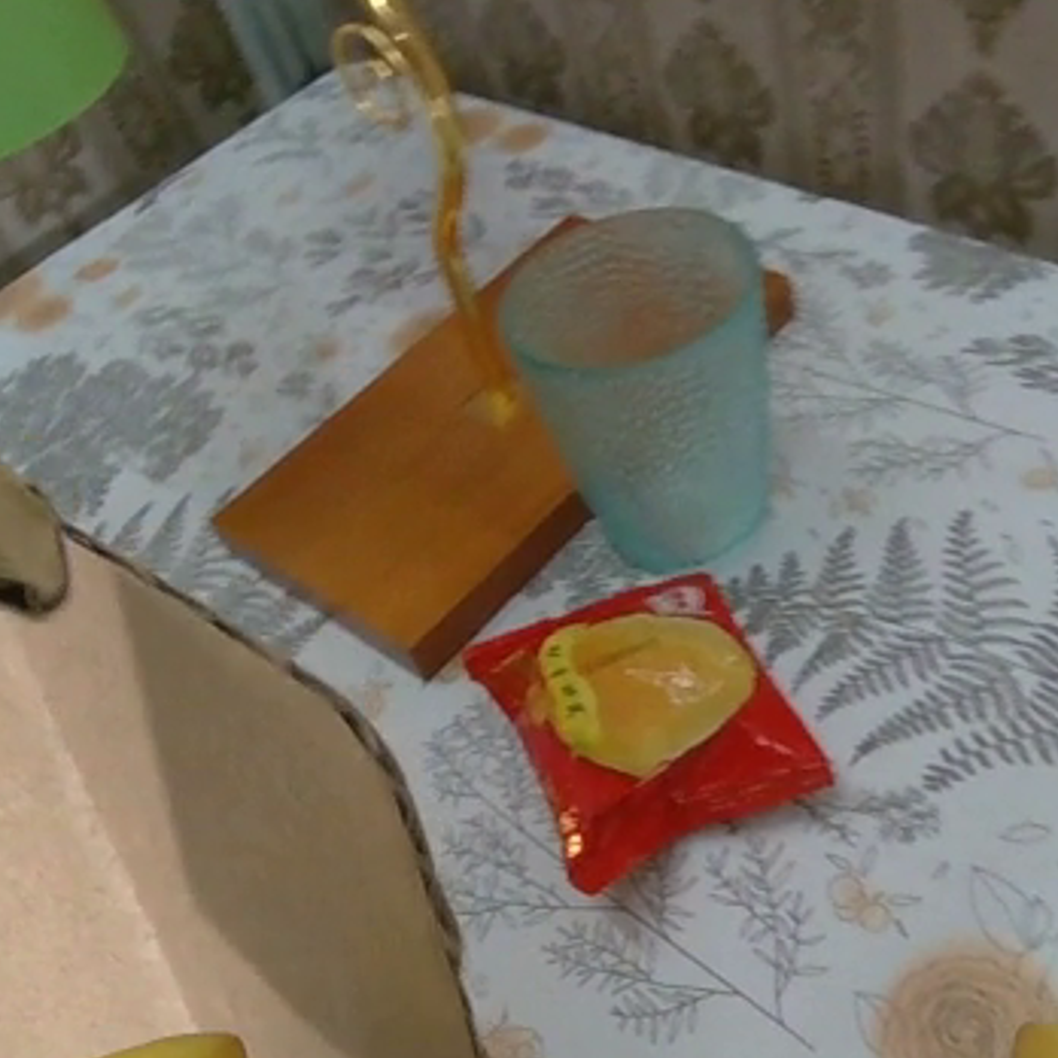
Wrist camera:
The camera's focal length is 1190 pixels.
What would the blue-green cup measure tip to tip, in cm? Round it.
=> 11 cm
Tell me the width of the blue-green cup in the real world. Use cm. Round it.
=> 7 cm
Can you tell how far the red snack packet is from the camera, in cm? Round it.
=> 34 cm
